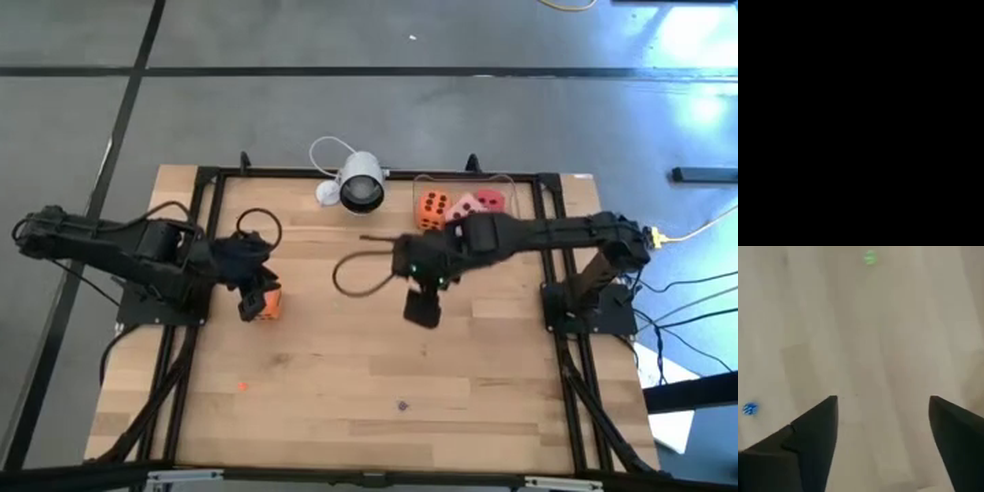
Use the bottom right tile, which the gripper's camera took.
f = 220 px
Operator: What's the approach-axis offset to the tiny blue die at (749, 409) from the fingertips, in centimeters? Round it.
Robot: 20 centimeters forward.
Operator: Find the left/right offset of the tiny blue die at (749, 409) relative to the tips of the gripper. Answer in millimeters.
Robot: Estimate: 188 millimeters to the left.
